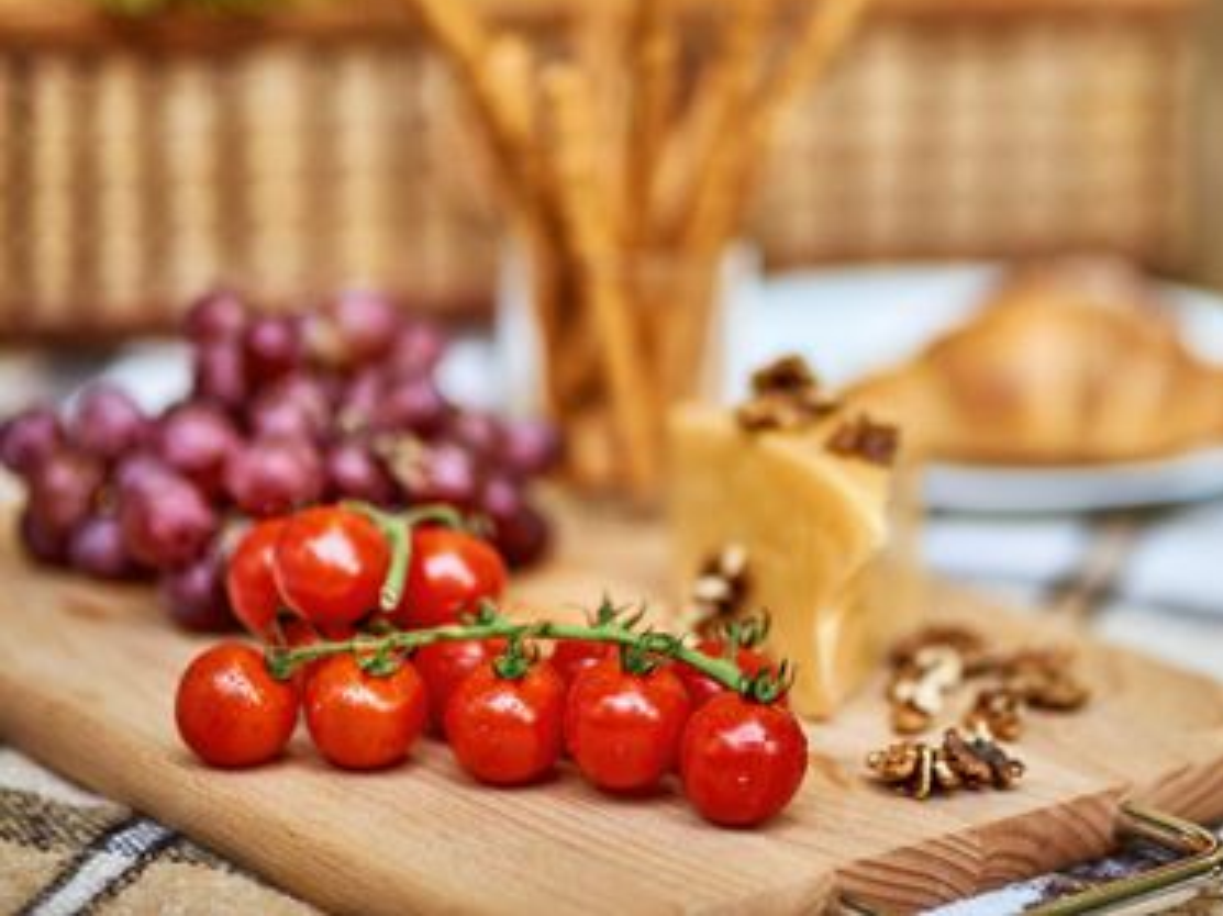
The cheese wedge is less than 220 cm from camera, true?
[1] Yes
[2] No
[1] Yes

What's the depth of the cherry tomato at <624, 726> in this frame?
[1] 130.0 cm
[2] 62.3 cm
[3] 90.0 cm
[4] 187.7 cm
[3] 90.0 cm

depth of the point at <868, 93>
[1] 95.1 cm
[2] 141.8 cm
[2] 141.8 cm

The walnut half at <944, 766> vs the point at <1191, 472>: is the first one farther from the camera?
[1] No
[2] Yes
[1] No

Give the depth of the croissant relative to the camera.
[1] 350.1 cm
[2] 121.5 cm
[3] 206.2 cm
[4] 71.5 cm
[2] 121.5 cm

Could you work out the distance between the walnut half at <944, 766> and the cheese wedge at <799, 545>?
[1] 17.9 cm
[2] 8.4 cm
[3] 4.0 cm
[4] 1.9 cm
[2] 8.4 cm

